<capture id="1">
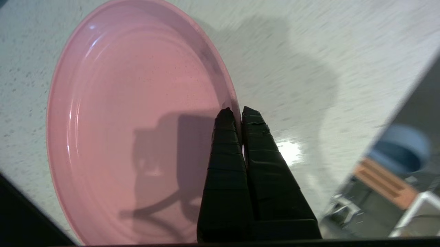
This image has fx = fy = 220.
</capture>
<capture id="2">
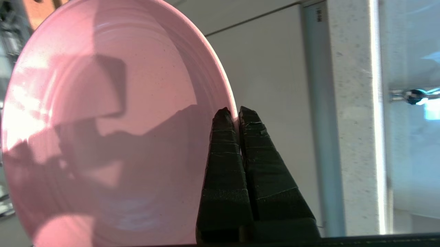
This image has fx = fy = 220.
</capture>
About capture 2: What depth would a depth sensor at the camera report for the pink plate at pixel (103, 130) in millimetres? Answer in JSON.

{"answer_mm": 195}

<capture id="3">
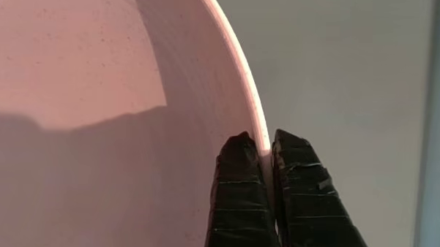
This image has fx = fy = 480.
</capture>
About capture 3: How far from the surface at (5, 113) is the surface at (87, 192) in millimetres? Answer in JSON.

{"answer_mm": 46}

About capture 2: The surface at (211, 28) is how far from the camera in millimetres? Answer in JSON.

{"answer_mm": 343}

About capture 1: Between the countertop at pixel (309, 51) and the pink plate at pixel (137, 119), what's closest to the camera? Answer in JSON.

{"answer": "pink plate"}

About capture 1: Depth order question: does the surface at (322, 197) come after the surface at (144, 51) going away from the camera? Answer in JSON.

{"answer": true}

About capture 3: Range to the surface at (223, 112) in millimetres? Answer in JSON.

{"answer_mm": 142}

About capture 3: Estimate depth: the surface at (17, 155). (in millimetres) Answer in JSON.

{"answer_mm": 181}

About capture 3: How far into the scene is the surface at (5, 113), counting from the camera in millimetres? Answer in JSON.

{"answer_mm": 183}

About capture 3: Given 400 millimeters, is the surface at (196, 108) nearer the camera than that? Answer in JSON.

{"answer": true}

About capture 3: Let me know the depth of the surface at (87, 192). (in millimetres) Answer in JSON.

{"answer_mm": 170}

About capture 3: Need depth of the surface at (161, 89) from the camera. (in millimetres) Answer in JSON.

{"answer_mm": 158}

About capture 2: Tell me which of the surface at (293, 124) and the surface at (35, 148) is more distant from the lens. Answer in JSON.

{"answer": "surface at (293, 124)"}

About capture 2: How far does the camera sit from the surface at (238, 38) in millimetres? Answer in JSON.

{"answer_mm": 318}

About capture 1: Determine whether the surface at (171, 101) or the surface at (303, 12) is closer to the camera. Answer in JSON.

{"answer": "surface at (171, 101)"}

